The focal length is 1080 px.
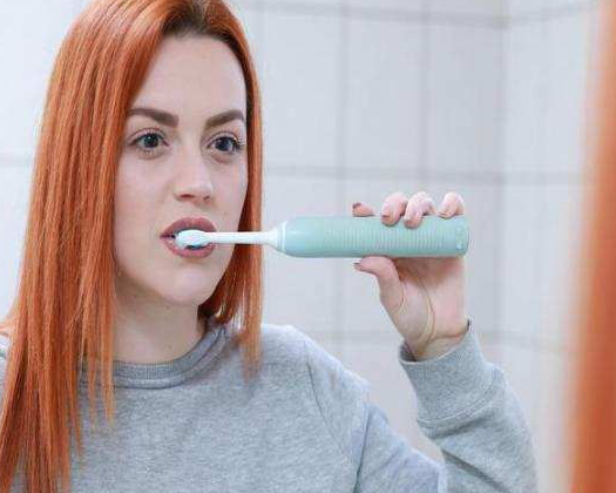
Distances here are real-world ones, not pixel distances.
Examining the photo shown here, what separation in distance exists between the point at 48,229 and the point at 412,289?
240 mm

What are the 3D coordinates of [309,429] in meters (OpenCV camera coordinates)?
(0.00, 0.12, 0.71)

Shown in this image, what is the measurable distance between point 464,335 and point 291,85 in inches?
8.0

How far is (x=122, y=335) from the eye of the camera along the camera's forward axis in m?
0.66

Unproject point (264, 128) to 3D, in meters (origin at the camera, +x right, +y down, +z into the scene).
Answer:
(-0.03, -0.07, 0.69)

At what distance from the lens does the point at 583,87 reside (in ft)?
2.52

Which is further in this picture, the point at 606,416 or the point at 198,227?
the point at 198,227

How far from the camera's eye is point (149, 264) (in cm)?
67

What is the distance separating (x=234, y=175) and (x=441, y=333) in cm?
18

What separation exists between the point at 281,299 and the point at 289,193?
7 centimetres

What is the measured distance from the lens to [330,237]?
0.70m

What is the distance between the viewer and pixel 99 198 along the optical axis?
0.65 m

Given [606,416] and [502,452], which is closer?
[606,416]

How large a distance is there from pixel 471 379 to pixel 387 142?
0.17 metres

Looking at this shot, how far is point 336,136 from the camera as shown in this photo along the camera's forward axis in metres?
0.71

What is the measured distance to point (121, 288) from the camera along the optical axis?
663mm

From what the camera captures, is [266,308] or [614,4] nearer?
[614,4]

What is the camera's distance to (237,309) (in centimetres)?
69

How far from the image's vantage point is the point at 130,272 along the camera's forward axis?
663 mm

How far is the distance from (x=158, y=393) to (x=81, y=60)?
208 millimetres

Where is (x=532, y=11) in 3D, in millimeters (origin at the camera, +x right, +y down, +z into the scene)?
(155, -163, 756)
